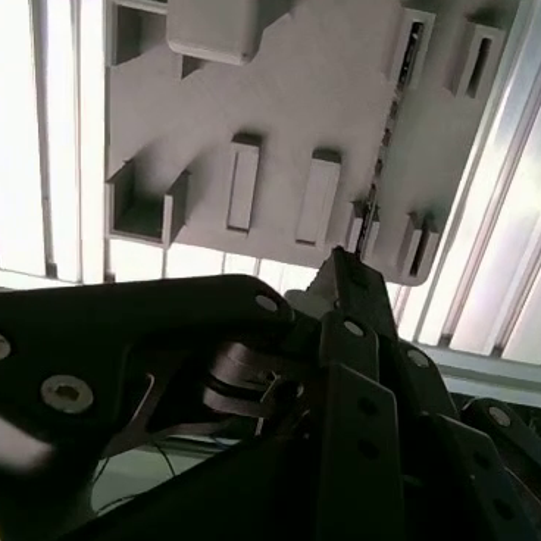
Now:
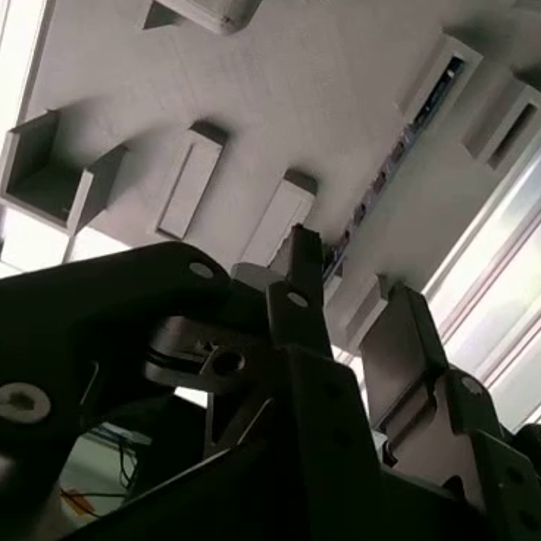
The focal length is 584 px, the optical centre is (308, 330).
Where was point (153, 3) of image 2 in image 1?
[184, 57]
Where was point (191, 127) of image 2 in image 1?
[232, 140]
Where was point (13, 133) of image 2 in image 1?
[108, 183]
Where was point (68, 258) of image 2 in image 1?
[164, 271]
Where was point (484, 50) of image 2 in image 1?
[437, 7]
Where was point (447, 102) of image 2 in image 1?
[419, 58]
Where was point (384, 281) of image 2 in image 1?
[415, 217]
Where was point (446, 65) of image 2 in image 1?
[409, 30]
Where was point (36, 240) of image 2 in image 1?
[138, 265]
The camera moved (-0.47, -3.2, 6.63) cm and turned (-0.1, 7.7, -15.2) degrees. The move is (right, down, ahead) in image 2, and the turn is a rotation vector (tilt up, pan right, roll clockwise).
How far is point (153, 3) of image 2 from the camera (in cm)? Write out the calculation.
Match in image 1: (184, 57)
Lens distortion: small
Without the rotation = (184, 57) rotated by (0.1, -7.7, 15.2) degrees = (180, 13)
Parallax in x = 180 - 153 = 27 px
Pixels from centre = 180 - 308 = -128 px
Depth = (focal length * move right - pixels from centre * move ahead) / parallax = (584 * (-0.47) - (-128) * 6.63) / 27 = (-274.48 - (-848.64)) / 27 = 574.16 / 27 = 21.3 cm
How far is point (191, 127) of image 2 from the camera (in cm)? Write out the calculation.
Match in image 1: (232, 140)
Lens distortion: small
Without the rotation = (232, 140) rotated by (0.1, -7.7, 15.2) degrees = (206, 111)
Parallax in y = 111 - 127 = -16 px
Pixels from centre = 111 - 330 = -219 px
Depth = (focal length * move down - pixels from centre * move ahead) / parallax = (584 * (-3.2) - (-219) * 6.63) / (-16) = (-1868.8 - (-1451.97)) / (-16) = -416.83 / (-16) = 26.1 cm
